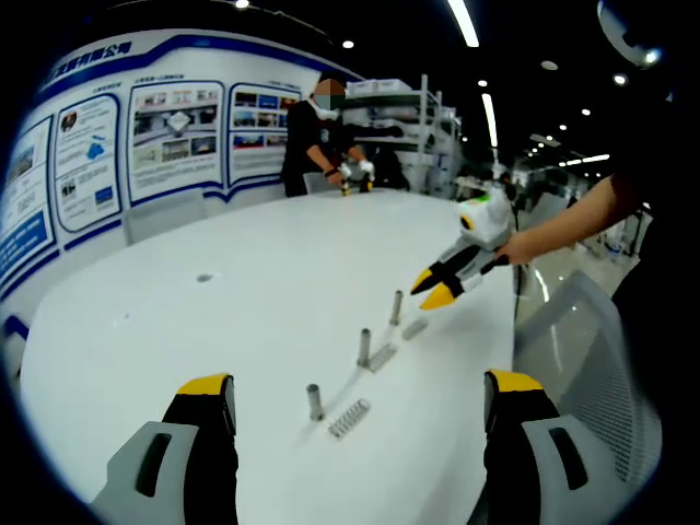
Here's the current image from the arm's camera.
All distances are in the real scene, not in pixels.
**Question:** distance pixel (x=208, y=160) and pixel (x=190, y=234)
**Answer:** 148.5 cm

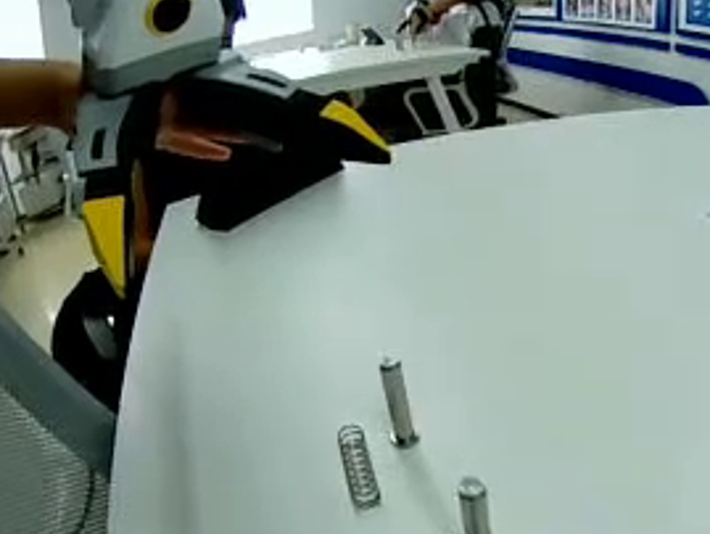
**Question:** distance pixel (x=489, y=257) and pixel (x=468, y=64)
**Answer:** 215.1 cm

